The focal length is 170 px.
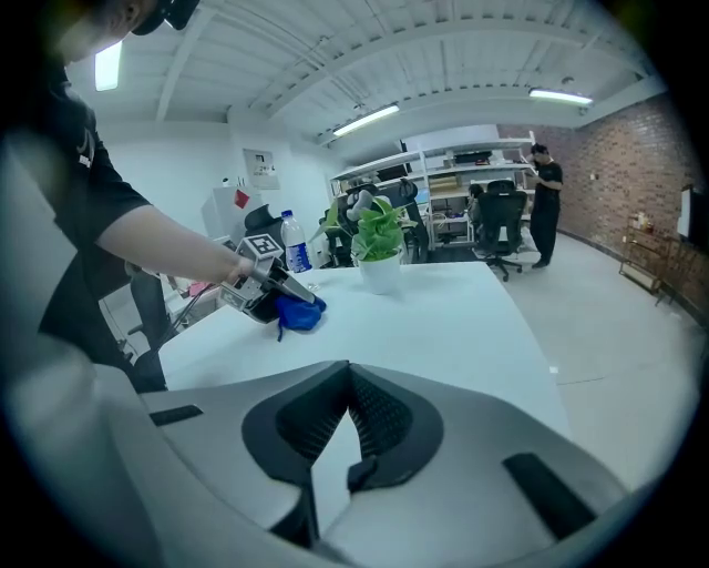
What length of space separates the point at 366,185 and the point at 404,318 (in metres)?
1.441

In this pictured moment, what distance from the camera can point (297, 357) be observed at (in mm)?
240

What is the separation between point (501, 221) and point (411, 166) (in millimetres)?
5128

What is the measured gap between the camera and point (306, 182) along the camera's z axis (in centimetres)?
270.9

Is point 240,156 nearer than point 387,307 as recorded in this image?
No

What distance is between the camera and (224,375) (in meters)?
0.217

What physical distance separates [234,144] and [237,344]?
2.566m

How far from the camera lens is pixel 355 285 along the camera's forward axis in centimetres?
45.0

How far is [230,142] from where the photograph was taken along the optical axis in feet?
4.954

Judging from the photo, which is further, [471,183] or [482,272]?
[471,183]

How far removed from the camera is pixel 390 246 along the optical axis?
1.086ft

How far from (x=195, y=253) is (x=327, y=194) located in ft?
11.327

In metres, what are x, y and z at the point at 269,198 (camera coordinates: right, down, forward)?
(-1.128, -1.114, 2.069)

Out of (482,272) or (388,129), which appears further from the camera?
(388,129)

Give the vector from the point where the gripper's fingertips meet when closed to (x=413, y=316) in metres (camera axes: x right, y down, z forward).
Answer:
(0.115, 0.013, 0.166)

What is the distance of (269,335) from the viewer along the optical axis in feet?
1.015

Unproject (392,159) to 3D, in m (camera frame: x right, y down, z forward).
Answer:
(0.774, -2.196, 2.665)

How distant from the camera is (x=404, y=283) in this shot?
1.299 feet

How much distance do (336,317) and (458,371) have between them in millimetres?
227

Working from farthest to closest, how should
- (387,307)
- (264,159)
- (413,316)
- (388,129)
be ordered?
(388,129), (264,159), (387,307), (413,316)

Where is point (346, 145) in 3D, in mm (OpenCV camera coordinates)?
(-105, -3016, 3237)

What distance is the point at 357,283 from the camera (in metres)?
0.459

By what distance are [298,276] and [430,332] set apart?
0.354m

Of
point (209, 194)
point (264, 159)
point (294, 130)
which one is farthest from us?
point (294, 130)

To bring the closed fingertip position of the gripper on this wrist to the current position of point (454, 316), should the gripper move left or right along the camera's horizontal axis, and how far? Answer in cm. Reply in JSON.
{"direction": "right", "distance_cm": 17.7}

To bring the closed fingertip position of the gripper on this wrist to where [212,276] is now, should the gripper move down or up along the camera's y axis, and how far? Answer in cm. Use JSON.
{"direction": "up", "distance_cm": 5.5}

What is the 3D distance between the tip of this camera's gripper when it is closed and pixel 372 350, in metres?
0.134
